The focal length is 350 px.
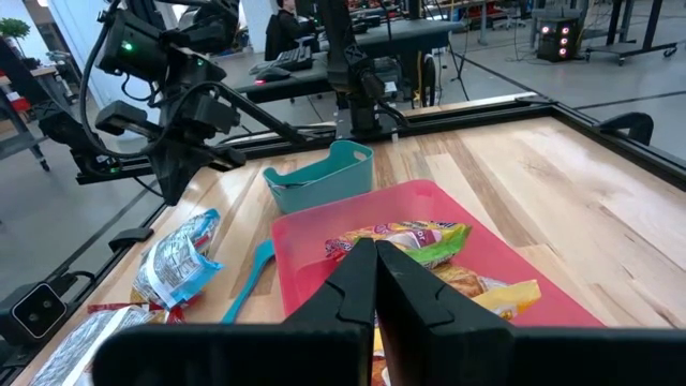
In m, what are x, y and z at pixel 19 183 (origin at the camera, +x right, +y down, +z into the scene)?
(-3.399, -0.117, 3.638)

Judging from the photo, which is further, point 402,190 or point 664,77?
point 664,77

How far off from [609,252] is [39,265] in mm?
2876

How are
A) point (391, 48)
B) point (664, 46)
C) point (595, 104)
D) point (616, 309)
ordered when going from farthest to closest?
point (664, 46) > point (595, 104) > point (391, 48) > point (616, 309)

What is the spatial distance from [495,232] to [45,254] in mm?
2874

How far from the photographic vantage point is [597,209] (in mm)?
410

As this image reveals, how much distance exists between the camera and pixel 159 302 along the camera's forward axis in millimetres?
348

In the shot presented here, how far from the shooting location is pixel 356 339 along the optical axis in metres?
0.035

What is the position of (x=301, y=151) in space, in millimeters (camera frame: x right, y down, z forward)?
(-87, -90, 725)

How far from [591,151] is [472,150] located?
17.4cm

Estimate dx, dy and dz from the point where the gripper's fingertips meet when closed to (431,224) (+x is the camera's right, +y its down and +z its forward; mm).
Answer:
(69, 8, 207)

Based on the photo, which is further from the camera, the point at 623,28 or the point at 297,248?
the point at 623,28

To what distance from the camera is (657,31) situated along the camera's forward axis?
13.247 ft

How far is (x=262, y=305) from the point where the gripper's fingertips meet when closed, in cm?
28.7

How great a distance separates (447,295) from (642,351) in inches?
1.38

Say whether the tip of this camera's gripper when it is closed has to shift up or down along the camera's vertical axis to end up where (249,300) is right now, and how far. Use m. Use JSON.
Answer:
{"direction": "down", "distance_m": 0.094}

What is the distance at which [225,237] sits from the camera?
0.485m

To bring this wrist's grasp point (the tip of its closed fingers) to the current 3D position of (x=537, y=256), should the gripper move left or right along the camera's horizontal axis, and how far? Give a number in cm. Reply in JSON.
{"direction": "right", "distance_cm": 19.1}

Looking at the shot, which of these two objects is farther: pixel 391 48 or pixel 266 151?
pixel 391 48

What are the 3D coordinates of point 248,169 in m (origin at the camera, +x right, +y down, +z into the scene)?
(-0.188, -0.049, 0.689)

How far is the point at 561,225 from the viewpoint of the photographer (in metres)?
0.396

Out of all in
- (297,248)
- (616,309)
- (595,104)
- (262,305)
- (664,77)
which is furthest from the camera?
(664,77)

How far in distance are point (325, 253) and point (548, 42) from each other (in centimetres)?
484.5

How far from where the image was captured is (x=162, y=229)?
532 millimetres

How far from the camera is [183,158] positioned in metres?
0.438

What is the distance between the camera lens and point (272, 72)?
1181 mm

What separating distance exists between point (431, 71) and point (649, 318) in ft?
4.903
